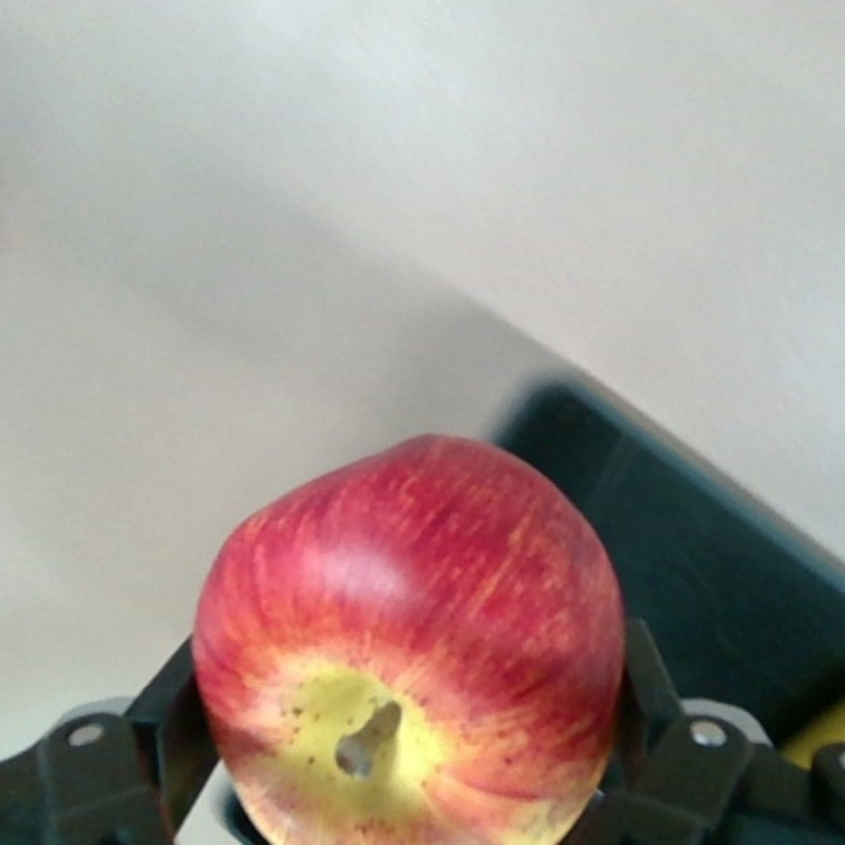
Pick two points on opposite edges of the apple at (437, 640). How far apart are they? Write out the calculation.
Actual size ≈ 7.2 cm
Edges: (192, 640), (622, 640)
Apparent size = 622 − 192 = 430 px
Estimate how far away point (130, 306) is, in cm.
40.4
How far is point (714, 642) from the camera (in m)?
0.367
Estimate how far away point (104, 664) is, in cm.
44.5
